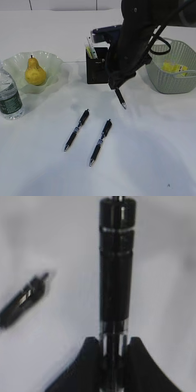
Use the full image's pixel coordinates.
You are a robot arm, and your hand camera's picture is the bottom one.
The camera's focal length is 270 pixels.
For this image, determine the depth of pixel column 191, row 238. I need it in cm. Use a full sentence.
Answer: The z-distance from the camera to pixel column 191, row 238 is 21.4 cm.
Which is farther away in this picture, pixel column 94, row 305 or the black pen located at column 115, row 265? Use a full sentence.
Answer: Of pixel column 94, row 305 and the black pen located at column 115, row 265, the one with the larger depth is pixel column 94, row 305.
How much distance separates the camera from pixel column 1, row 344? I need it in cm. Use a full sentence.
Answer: Seen from the camera, pixel column 1, row 344 lies at a depth of 23.6 cm.
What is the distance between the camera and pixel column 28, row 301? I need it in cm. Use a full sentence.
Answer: The camera sees pixel column 28, row 301 at a depth of 23.0 cm.
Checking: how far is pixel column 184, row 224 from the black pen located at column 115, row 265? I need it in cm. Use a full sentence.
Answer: The 3D distance between pixel column 184, row 224 and the black pen located at column 115, row 265 comes to 14.5 cm.
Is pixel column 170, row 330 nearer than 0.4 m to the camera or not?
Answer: Yes.
